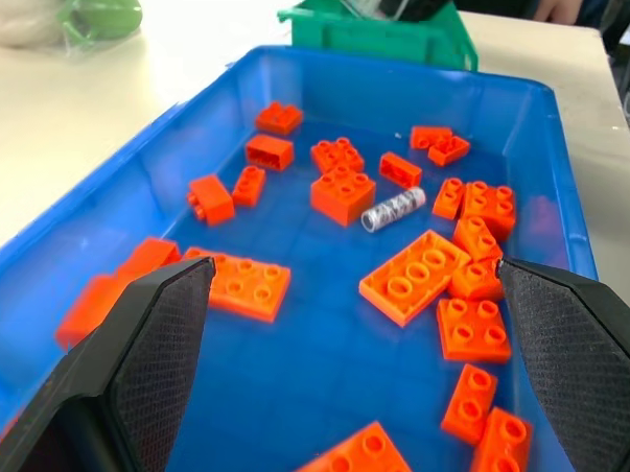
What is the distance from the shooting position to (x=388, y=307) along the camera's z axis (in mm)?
204

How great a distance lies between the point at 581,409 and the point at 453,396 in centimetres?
11.0

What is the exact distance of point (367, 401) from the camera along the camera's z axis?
17.9cm

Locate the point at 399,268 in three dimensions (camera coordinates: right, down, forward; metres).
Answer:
(0.046, 0.018, 0.222)

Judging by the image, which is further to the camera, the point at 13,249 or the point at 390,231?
the point at 390,231

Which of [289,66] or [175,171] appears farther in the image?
[289,66]

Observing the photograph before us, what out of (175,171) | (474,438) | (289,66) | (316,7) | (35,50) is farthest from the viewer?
(35,50)

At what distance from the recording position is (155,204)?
0.234 metres

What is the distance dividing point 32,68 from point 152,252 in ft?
1.174

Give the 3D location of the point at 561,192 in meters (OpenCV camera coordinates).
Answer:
(0.122, -0.022, 0.201)

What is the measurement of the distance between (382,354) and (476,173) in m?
0.169

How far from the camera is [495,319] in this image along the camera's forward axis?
0.198 metres

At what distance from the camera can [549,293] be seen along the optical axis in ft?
0.267

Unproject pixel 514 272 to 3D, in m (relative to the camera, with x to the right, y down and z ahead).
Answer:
(0.048, 0.009, 0.097)

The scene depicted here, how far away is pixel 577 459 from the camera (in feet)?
0.230

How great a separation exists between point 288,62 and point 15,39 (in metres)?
0.344

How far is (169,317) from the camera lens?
7.5 centimetres

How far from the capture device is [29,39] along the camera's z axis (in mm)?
454

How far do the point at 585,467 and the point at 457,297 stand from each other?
14.7 cm

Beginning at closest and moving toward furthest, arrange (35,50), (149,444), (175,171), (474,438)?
(149,444), (474,438), (175,171), (35,50)

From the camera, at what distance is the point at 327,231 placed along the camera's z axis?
0.253 metres

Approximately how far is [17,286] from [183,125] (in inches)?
5.04

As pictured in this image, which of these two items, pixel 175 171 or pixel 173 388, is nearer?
pixel 173 388
